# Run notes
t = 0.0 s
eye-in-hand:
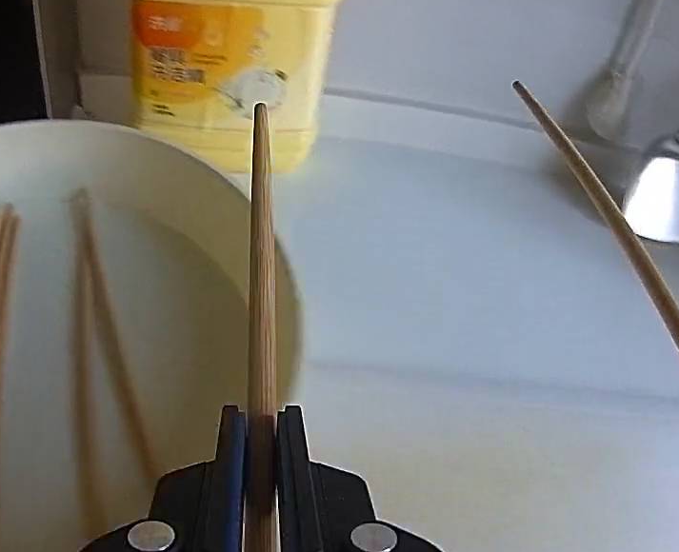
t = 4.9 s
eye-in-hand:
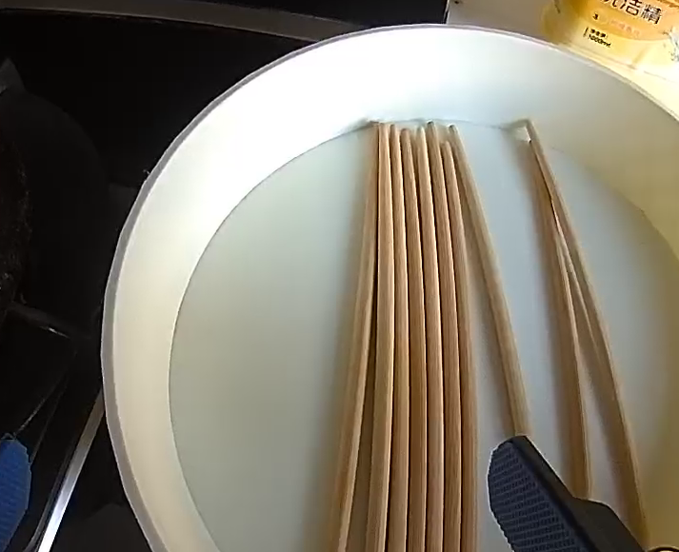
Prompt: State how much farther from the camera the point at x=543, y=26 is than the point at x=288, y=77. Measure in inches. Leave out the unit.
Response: 3.6

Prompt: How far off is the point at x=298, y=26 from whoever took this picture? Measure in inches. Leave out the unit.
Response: 14.0

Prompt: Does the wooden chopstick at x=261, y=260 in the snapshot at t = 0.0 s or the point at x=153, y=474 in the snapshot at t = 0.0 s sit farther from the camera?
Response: point at x=153, y=474 in the snapshot at t = 0.0 s

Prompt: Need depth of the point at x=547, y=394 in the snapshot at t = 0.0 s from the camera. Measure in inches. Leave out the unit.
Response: 13.1

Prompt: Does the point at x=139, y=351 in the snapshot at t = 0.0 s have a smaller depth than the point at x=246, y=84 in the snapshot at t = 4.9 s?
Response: no

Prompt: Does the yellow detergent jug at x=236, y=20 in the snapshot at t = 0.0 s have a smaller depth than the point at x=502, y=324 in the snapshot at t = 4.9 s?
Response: no

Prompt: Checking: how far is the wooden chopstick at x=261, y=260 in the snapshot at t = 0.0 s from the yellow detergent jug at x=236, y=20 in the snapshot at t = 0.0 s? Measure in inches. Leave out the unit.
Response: 9.4

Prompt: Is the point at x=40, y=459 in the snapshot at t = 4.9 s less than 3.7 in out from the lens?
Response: no

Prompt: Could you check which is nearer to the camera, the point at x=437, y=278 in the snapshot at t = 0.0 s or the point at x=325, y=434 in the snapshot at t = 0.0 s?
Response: point at x=325, y=434 in the snapshot at t = 0.0 s

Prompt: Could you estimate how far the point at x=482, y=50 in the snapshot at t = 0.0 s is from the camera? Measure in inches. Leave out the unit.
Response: 17.8

